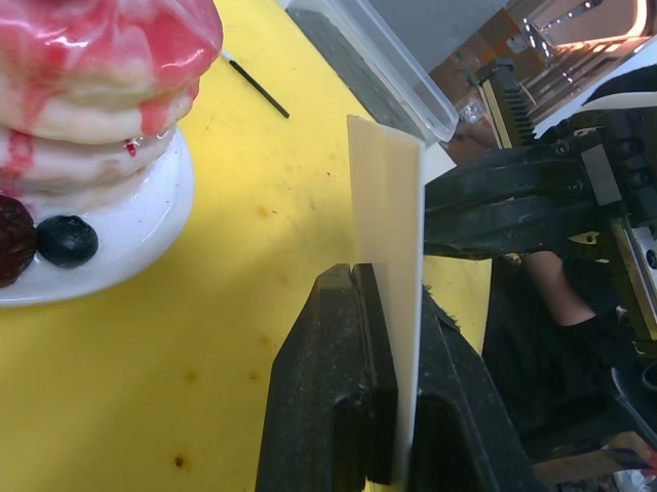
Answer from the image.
<question>Where along the depth axis is pixel <75, 101>, counting from the camera (millimetres)?</question>
<answer>86 mm.</answer>
<question>From the camera's viewpoint, is pixel <47, 463> closer in than pixel <277, 153>? Yes or no?</question>
<answer>Yes.</answer>
<question>Is the distance from the camera to pixel <121, 303> greater than the distance to pixel <71, 157>? Yes or no?</question>
<answer>Yes.</answer>
<question>How far into the scene is pixel <87, 437>, counting from the camera (millimetres)?</question>
<answer>96 mm.</answer>
<question>Along the viewing direction, how far away is pixel <324, 144> (millimetres)?</question>
<answer>278 mm.</answer>
<question>Distance between pixel <87, 437> and pixel <71, 157> please
Use millimetres.</question>
<answer>68 mm.</answer>
<question>Length of the straight line joining pixel <75, 101> and pixel <324, 144> (millimetres)?</question>
<answer>202 mm.</answer>
